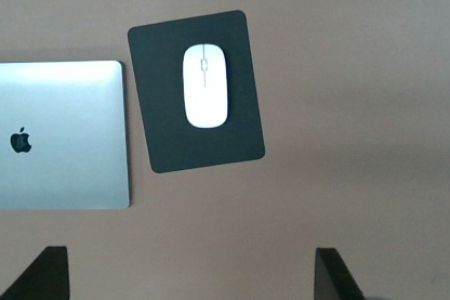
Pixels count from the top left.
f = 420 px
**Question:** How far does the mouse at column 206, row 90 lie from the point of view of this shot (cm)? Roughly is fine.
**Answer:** 56cm

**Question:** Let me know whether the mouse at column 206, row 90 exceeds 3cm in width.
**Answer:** Yes

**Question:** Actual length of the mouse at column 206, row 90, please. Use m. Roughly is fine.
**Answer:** 0.11m

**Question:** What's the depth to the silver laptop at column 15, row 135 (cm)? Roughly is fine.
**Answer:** 59cm

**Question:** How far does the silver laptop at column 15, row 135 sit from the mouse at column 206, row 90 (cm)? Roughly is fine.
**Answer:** 28cm

